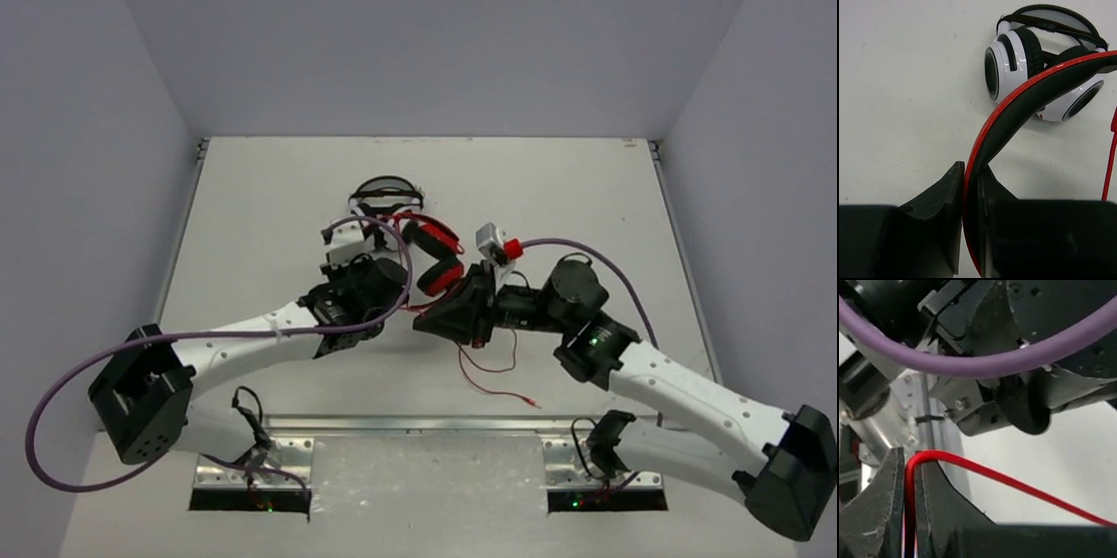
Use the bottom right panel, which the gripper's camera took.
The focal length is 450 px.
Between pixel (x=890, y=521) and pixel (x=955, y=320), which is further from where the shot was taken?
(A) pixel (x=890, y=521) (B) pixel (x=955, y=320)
B
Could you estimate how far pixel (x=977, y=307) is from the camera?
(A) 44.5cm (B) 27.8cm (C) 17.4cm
C
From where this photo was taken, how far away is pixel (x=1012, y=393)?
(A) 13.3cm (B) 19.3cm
B
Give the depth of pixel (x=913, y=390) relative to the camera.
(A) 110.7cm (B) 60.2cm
B
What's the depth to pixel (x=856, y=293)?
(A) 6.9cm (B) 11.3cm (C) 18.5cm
C
